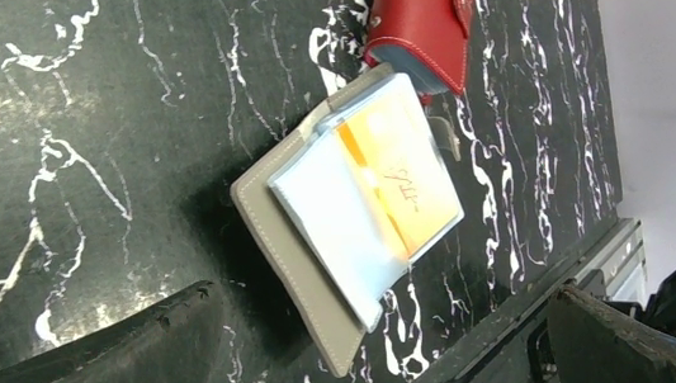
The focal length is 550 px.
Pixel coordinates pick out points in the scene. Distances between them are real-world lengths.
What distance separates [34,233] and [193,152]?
69mm

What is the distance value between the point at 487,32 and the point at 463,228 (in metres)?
0.169

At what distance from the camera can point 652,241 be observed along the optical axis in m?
0.723

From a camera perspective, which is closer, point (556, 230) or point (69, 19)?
point (69, 19)

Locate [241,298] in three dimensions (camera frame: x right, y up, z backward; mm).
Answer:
(-42, -48, -248)

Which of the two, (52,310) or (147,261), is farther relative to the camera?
(147,261)

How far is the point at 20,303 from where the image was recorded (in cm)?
18.7

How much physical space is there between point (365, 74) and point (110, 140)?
0.507 ft

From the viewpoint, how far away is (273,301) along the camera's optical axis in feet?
0.859

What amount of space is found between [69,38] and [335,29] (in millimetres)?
144

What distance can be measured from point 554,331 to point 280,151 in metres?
0.147

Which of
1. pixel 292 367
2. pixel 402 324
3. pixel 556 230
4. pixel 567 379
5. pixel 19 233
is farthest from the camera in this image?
pixel 556 230

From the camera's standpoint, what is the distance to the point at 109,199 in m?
0.211

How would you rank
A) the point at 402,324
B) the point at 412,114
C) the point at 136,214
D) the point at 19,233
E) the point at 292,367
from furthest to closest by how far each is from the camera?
the point at 402,324, the point at 412,114, the point at 292,367, the point at 136,214, the point at 19,233

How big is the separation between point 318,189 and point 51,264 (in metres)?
0.110

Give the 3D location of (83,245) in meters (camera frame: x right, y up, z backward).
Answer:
(-0.090, -0.020, -0.203)

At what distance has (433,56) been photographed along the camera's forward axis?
318 millimetres

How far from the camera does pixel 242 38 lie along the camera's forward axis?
26.4 cm

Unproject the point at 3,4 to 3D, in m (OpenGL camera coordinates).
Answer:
(-0.108, 0.060, -0.193)

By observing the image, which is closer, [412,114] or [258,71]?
[258,71]

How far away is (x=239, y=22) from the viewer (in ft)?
0.863

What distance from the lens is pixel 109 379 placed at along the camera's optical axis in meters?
0.093

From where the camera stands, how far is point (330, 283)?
25.8 cm
